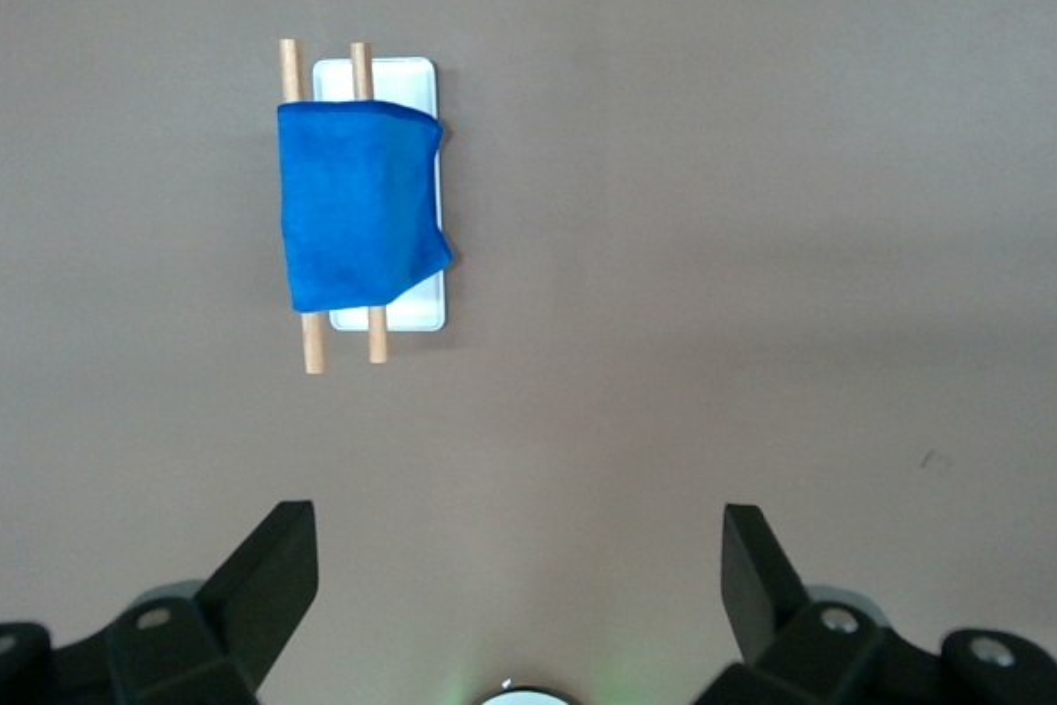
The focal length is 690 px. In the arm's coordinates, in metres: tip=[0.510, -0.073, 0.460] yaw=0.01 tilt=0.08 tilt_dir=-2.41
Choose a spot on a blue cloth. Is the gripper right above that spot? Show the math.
Blue cloth: at (365, 241)
Spot straight below the gripper: (581, 283)
Offset right in the picture ≈ -0.156 m
Offset up in the picture ≈ 0.048 m
Picture right, in the arm's axes = (cos(yaw), sin(yaw)) = (cos(0.01), sin(0.01)) = (1.000, 0.010)
Picture up, in the arm's axes = (-sin(yaw), cos(yaw)) = (-0.010, 1.000)
Move = offset right × picture right + offset up × picture up = -0.156 × (1.000, 0.010) + 0.048 × (-0.010, 1.000) = (-0.156, 0.046) m
Goal = tip + move = (0.510, -0.073) + (-0.156, 0.046) = (0.354, -0.027) m
Distance to move = √((-0.156)² + 0.046²) = 0.163 m
Lined up (within 0.02 m)? 0.163 ≥ 0.02, so no
